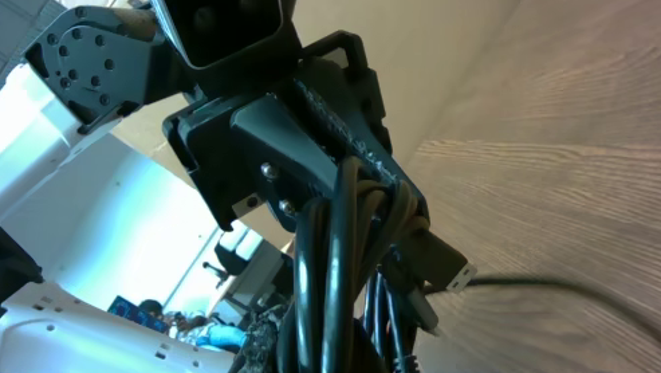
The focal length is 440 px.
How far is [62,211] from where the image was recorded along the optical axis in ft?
11.229

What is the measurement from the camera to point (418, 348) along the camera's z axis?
0.485 metres

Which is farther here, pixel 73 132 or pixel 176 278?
pixel 176 278

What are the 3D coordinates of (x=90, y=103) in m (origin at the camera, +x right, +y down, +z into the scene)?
(-0.142, -0.049, 0.253)

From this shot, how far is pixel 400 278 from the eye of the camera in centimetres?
15.0

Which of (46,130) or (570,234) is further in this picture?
(570,234)

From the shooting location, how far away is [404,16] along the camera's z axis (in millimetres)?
921

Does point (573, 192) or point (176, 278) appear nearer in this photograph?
point (573, 192)

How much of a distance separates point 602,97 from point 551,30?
11.08 inches

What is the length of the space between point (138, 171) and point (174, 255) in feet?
2.416

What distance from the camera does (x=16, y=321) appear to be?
33.0cm

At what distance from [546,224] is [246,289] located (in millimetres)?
3355

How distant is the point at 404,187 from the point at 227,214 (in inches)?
4.20

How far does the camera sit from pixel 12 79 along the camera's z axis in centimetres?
25.8

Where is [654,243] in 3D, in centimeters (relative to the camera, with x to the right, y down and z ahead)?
(22.9, 4.0, 30.9)

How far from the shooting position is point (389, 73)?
3.052ft

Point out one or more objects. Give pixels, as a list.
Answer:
- cables [330, 277]

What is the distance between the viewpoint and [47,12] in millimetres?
2580
